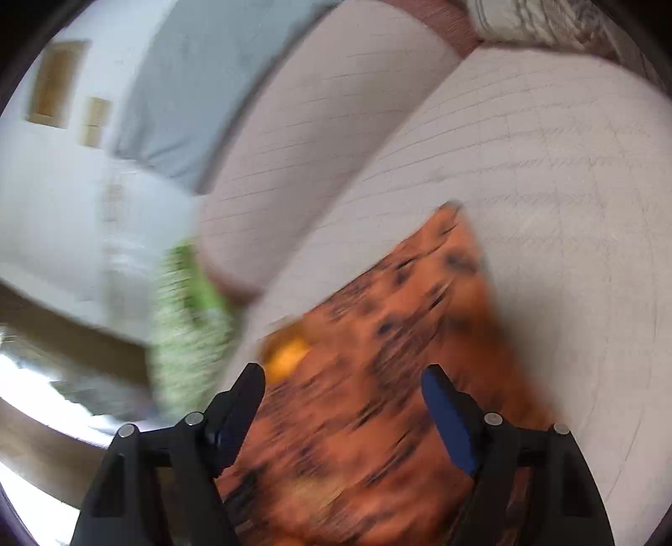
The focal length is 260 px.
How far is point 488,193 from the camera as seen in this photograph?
0.187 m

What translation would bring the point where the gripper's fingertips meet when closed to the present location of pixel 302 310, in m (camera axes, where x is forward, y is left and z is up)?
(0.263, 0.057, 0.010)

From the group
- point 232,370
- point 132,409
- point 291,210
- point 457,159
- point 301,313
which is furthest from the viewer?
point 132,409

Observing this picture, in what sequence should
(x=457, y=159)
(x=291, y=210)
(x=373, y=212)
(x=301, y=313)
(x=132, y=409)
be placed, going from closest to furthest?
1. (x=457, y=159)
2. (x=373, y=212)
3. (x=301, y=313)
4. (x=291, y=210)
5. (x=132, y=409)

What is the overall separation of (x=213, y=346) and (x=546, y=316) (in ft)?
2.081

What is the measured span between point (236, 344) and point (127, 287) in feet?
2.525

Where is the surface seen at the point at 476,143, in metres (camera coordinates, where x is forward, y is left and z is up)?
(0.207, -0.143, 0.154)

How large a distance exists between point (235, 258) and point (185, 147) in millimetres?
304

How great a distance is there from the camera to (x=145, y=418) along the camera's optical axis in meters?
0.851

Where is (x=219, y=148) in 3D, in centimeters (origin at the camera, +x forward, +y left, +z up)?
(45.4, 25.9, 31.4)

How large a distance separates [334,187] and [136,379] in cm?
123.2

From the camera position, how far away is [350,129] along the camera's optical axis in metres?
0.357

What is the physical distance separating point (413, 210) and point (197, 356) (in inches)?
23.33

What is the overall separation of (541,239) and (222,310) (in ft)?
2.102

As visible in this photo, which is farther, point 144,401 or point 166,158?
point 144,401

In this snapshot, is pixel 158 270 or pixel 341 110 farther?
pixel 158 270

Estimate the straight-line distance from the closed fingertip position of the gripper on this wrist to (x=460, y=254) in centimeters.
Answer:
11.6

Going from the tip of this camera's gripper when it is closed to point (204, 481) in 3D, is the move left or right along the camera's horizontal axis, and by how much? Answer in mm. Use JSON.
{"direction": "left", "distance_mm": 36}

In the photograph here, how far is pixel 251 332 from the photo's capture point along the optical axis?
0.545 m

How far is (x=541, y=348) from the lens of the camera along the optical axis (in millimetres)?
124

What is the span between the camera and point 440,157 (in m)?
0.246

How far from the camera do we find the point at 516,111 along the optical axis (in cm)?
16.7

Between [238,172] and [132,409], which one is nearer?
[238,172]

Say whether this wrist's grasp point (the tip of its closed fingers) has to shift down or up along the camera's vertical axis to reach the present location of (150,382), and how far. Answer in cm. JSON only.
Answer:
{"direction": "down", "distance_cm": 40.2}

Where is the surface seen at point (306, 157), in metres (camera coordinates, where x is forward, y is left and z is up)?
(0.394, 0.054, 0.230)

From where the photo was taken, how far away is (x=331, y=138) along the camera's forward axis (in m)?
0.369

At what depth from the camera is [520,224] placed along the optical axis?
0.514 feet
